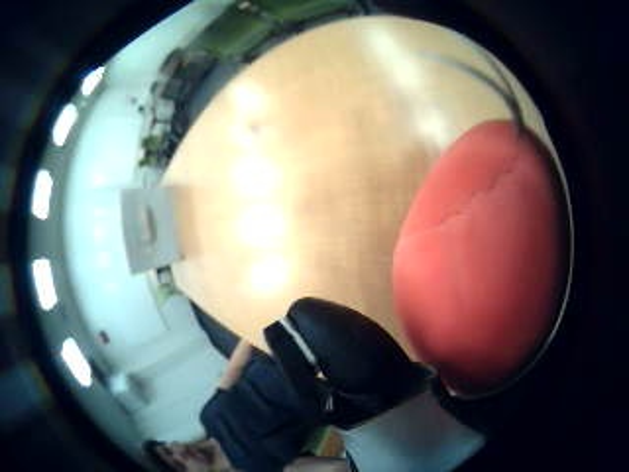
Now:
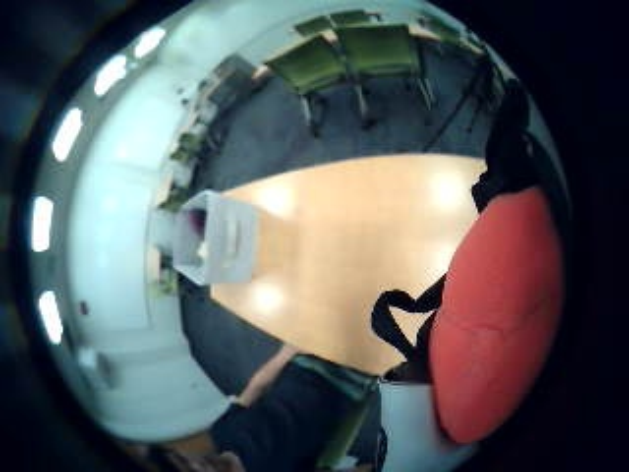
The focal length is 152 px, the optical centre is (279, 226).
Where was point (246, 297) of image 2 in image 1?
[189, 280]
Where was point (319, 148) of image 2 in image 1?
hidden
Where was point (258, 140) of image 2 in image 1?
hidden
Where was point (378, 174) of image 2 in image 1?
[241, 93]
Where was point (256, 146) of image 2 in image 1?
hidden
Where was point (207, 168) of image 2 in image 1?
hidden
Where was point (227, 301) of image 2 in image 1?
[180, 287]
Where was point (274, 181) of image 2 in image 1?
[178, 155]
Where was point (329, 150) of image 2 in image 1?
hidden
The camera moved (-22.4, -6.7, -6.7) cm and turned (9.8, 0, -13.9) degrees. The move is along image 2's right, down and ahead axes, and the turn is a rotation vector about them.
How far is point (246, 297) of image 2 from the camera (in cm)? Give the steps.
Same point in image 1: (189, 280)
Lens distortion: too large to triangulate
Depth by eye ≈ 44.1 cm
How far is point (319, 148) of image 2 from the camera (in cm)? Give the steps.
Same point in image 1: hidden, so can't triangulate
Depth by eye ≈ 128.8 cm
